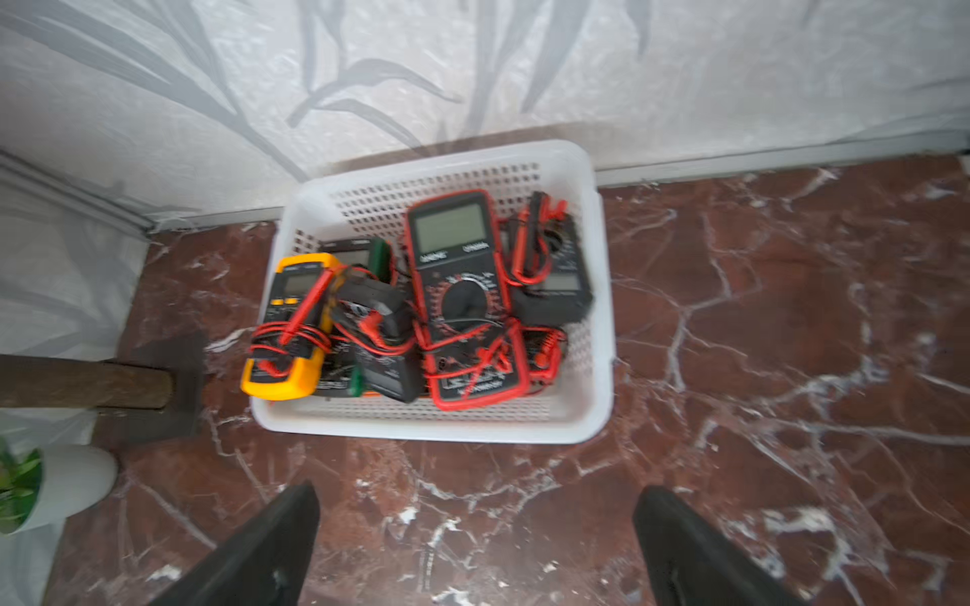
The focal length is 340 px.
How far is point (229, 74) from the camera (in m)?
0.357
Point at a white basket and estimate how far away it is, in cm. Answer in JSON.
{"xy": [345, 205], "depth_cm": 42.3}
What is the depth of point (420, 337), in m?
0.296
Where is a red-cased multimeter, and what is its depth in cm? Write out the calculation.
Position in the image: (476, 362)
Edge pixels: (439, 197), (484, 405)
Size in pixels = sqrt((484 - 439)^2 + (405 - 197)^2) = 213 px
Real size ≈ 18.4 cm
Distance = focal length * real size / size in pixels = 340 * 18.4 / 213 = 29.4 cm
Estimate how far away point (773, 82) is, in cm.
33.3
